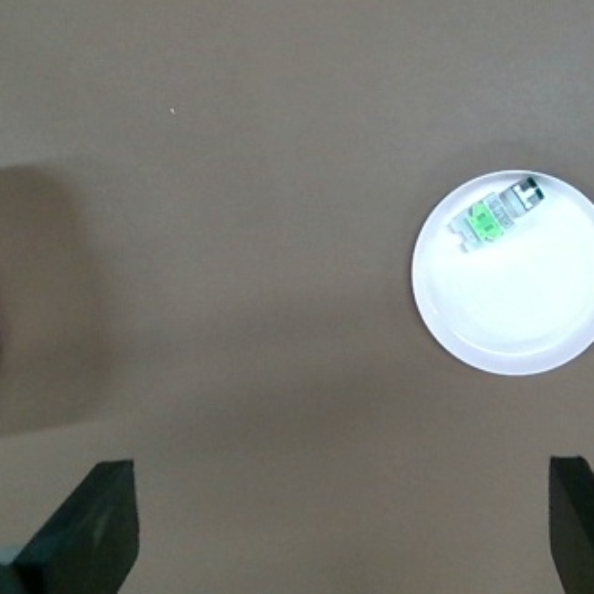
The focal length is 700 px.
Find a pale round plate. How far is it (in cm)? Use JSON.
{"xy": [517, 305], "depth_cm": 64.4}
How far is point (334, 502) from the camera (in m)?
0.67
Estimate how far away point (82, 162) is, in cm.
67.2
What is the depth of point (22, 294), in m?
0.68
